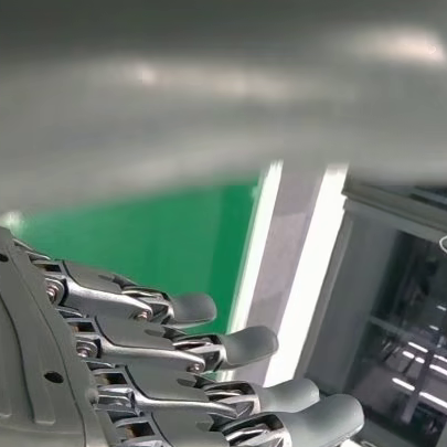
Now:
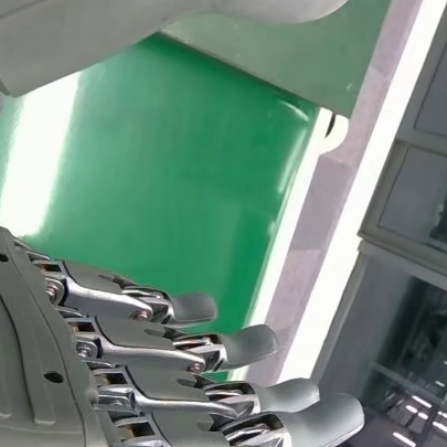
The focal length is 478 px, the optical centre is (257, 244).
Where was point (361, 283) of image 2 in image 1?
[350, 238]
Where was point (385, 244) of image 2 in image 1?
[370, 200]
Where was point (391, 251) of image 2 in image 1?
[375, 206]
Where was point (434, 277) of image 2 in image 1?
[420, 229]
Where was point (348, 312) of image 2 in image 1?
[339, 269]
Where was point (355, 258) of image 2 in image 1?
[342, 217]
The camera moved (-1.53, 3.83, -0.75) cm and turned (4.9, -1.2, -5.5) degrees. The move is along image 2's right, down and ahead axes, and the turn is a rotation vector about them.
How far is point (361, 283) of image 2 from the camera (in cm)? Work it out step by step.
In image 1: (350, 238)
Lens distortion: small
Corrected for the turn = (350, 238) rotated by (-4.9, 1.2, 5.5) degrees = (359, 288)
Disparity in y = 288 - 283 = 5 px, too small to triangulate
Depth ~ 302.2 cm
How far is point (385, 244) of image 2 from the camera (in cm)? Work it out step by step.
In image 1: (370, 200)
Lens distortion: small
Corrected for the turn = (370, 200) rotated by (-4.9, 1.2, 5.5) degrees = (382, 252)
Disparity in y = 252 - 244 = 8 px, too small to triangulate
Depth ~ 284.7 cm
